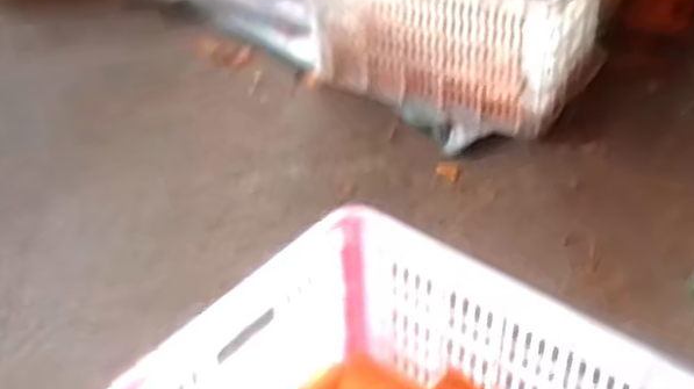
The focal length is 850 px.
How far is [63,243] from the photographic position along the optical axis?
4.635 ft

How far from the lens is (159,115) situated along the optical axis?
1.605 m

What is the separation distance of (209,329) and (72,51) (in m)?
1.041

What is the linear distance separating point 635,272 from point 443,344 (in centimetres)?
42.1

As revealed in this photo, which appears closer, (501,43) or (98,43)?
(501,43)

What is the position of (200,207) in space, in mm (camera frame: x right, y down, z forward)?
(-234, 20, 1464)

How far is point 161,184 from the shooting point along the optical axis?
1.495 metres

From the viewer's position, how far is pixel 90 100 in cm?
164.2

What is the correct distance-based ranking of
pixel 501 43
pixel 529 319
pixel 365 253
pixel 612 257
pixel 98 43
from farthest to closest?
pixel 98 43 → pixel 501 43 → pixel 612 257 → pixel 365 253 → pixel 529 319

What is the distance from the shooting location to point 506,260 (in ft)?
4.160

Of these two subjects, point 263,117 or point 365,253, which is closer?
point 365,253

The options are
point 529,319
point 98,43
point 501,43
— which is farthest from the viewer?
point 98,43

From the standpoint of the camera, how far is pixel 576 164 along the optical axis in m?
1.446

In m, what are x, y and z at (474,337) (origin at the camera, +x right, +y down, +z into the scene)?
(0.141, 0.157, 0.935)

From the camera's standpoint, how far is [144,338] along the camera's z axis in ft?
4.257

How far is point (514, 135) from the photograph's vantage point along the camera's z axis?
1.510m

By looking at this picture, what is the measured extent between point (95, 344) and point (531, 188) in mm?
696

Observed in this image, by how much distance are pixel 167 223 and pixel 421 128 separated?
1.484ft

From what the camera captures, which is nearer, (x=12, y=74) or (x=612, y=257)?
(x=612, y=257)

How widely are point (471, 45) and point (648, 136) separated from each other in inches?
16.23

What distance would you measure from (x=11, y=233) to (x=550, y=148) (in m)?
0.885

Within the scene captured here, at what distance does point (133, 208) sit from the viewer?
146.3 cm

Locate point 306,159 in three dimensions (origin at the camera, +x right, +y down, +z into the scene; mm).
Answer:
(-68, -62, 1530)
